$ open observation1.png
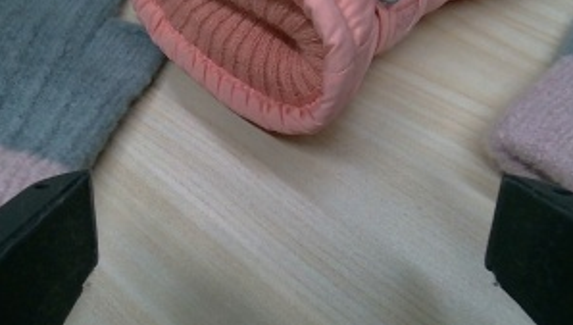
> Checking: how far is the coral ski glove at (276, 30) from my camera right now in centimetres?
~12.4 centimeters
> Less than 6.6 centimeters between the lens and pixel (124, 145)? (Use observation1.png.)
no
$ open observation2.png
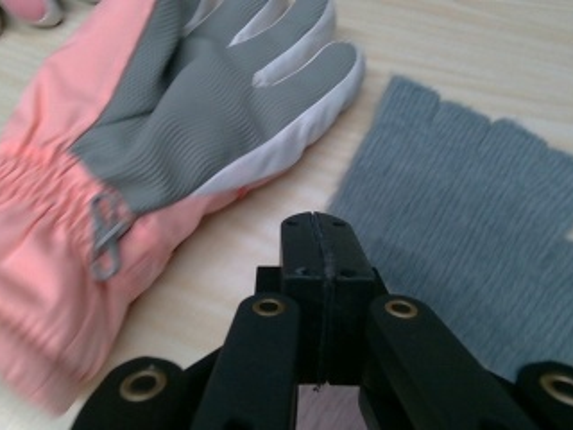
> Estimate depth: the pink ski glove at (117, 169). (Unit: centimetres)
~12.9 centimeters
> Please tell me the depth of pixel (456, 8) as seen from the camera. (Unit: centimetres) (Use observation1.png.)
~17.0 centimeters
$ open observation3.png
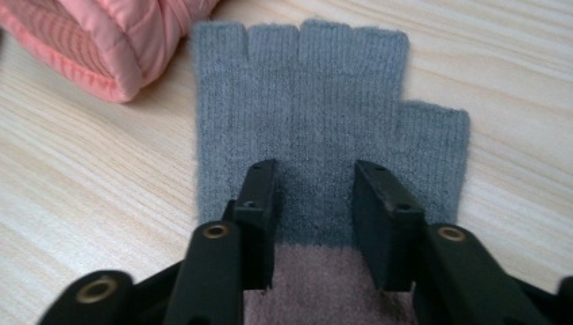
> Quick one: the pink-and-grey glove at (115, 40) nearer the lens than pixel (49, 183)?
yes
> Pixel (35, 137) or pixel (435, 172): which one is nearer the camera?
pixel (435, 172)
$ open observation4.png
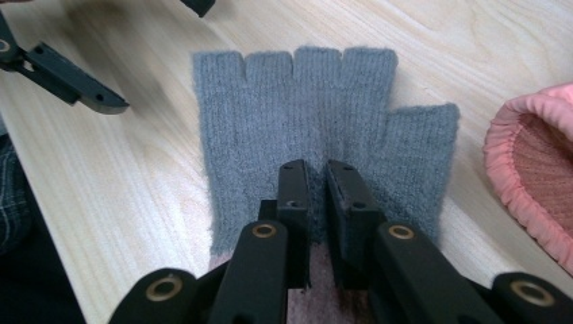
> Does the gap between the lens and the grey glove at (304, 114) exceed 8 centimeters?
yes
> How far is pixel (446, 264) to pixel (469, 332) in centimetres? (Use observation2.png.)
~2.6 centimeters
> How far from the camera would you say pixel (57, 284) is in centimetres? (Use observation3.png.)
~11.1 centimeters
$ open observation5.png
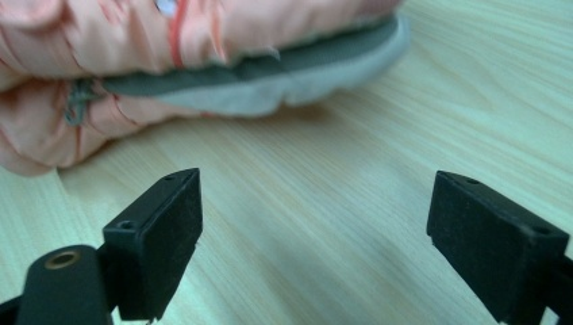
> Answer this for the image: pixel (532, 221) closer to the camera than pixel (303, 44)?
yes
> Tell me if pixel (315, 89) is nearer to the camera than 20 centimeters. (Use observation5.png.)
yes
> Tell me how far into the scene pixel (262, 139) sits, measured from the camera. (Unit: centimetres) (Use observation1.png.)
~14.0 centimeters
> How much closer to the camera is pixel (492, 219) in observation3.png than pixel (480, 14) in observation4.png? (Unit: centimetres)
4.6 centimeters
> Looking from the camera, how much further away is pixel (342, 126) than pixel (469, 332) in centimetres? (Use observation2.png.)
~4.3 centimeters
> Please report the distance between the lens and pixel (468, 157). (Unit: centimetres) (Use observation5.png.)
~13.9 centimeters
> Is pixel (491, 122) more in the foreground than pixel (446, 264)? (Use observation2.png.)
no
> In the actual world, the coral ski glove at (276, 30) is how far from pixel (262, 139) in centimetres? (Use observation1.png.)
~3.6 centimeters
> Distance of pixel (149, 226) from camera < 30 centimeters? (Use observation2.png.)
yes
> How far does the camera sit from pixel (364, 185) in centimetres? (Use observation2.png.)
~16.8 centimeters
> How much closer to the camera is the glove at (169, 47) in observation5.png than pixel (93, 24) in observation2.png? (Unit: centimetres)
3.9 centimeters
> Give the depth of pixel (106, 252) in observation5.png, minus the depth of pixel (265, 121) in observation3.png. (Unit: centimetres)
-4.5 centimeters
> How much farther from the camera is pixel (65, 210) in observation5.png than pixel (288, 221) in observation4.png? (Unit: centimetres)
7.2 centimeters
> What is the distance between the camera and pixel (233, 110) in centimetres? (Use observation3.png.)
~11.0 centimeters
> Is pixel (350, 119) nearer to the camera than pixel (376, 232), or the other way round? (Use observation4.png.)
pixel (376, 232)
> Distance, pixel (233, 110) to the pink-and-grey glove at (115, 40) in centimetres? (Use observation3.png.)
~4.4 centimeters
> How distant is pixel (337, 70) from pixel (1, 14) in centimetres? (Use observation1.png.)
~14.0 centimeters
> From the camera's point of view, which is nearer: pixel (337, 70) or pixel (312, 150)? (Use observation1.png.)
pixel (337, 70)
